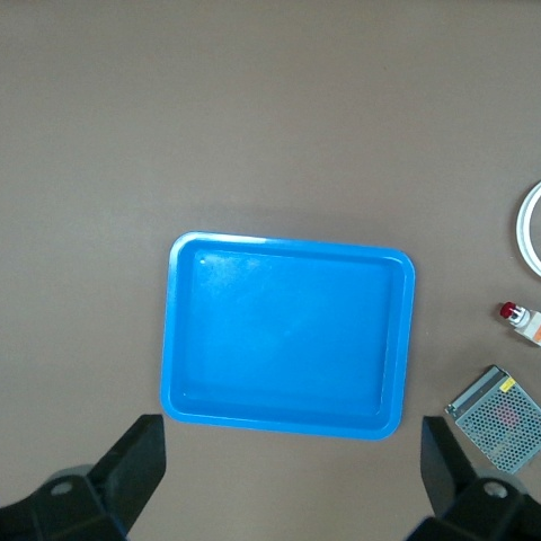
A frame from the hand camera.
Edge to edge, the blue tray near (287, 331) spans 334 mm.
The blue tray near (287, 331) is at a depth of 624 mm.
